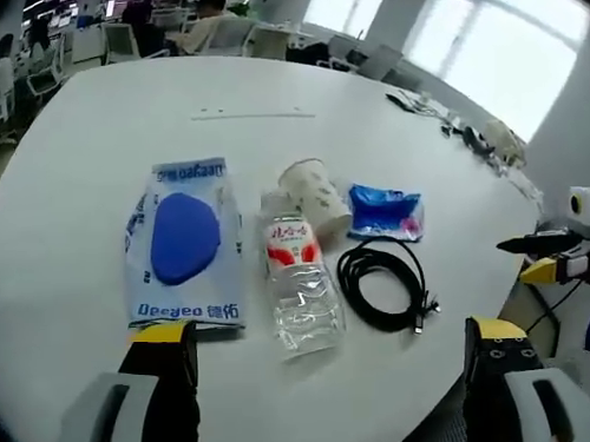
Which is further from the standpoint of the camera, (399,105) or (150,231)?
(399,105)

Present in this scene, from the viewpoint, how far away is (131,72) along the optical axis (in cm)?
56.8

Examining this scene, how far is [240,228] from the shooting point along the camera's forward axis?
263 mm

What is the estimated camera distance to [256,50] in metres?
2.83

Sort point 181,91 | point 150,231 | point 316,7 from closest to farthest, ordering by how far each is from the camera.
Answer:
point 150,231
point 181,91
point 316,7

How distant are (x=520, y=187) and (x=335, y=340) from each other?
1.21 metres

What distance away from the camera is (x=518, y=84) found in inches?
50.95

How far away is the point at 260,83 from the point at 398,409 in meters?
0.80

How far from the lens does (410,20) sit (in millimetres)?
1922

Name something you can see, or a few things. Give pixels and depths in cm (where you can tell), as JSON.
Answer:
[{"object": "white table", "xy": [98, 139]}, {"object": "blue-and-white packet", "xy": [184, 243], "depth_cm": 23.7}]

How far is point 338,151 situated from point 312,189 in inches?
9.36

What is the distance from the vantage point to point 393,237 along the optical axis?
337 mm

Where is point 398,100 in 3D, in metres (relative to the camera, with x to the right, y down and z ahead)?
(0.461, -0.555, 0.978)

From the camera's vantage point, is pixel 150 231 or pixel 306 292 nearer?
pixel 306 292

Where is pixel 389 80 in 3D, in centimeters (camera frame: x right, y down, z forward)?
(84.8, -130.9, 193.0)

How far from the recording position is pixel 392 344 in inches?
8.91

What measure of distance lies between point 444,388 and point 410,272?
15.4cm

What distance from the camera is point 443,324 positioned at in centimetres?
25.5
